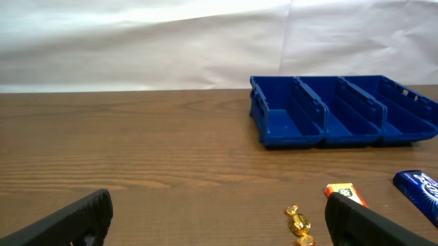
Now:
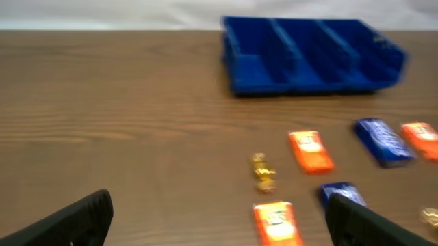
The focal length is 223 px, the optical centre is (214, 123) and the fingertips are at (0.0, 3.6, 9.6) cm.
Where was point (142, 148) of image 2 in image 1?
[177, 197]
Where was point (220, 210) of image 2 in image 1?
out of view
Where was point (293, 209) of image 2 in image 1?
out of view
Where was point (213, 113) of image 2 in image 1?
[244, 164]
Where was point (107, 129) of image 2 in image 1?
[144, 178]
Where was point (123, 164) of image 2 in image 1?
[158, 213]
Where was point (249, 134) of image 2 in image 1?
[282, 185]
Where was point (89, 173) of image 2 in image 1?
[126, 221]
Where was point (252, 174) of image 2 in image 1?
[289, 228]
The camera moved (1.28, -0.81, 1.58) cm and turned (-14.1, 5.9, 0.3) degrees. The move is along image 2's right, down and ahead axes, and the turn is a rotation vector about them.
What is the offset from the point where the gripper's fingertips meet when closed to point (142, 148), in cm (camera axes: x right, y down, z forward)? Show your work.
In image 1: (177, 197)
Lens distortion: small
With the camera's turn undone = (177, 197) rotated by (14.1, -5.9, -0.3) degrees = (155, 141)
Parallax in x = 155 - 142 = 13 px
Pixels from centre = 155 - 214 = -59 px
Depth = (focal length * move right - pixels from centre * move ahead) / parallax = (223 * 1.28 - (-59) * 1.58) / 13 = (285.44 - (-93.22)) / 13 = 378.66 / 13 = 29.1 cm
Right of the camera = (x - centre x) * depth / focal length = (142 - 214) * 29.1 / 223 = -9.4 cm
Down from the camera = (y - centre y) * depth / focal length = (148 - 123) * 29.1 / 223 = 3.3 cm
Offset = (right, down, depth) - fingertips = (-9.4, 3.3, 29.1) - (0.0, 3.6, 9.6) = (-9.4, -0.3, 19.5) cm
Between the fingers? no
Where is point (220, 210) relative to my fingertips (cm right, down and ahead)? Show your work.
In image 1: out of view, so can't triangulate
Depth by eye ≈ 24.8 cm
Right of the camera = (x - centre x) * depth / focal length = (220 - 214) * 24.8 / 223 = 0.7 cm
Down from the camera = (y - centre y) * depth / focal length = (210 - 123) * 24.8 / 223 = 9.7 cm
Offset = (right, down, depth) - fingertips = (0.7, 9.7, 24.8) - (0.0, 3.6, 9.6) = (0.7, 6.1, 15.2) cm
Between the fingers? no
